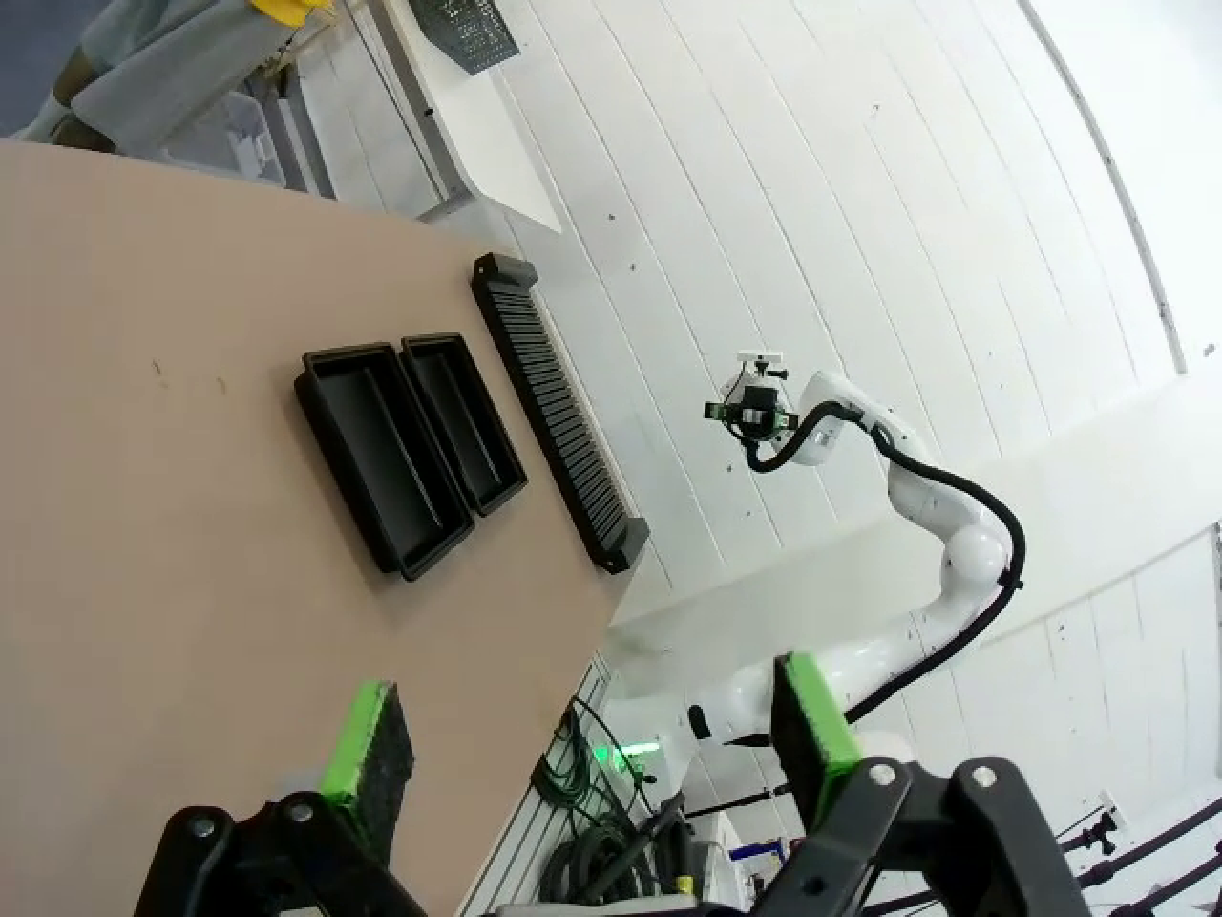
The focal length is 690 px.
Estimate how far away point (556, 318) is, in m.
2.150
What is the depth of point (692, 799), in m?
2.292
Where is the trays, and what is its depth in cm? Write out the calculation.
Pixel: (405, 449)
Edge pixels: (335, 351), (434, 564)
Size in the image = sqrt((434 - 335)**2 + (564 - 351)**2) = 235 px
True size ~ 18.9 cm
Depth = focal length * true size / size in the image = 690 * 18.9 / 235 = 55.5 cm
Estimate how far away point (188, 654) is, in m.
0.318
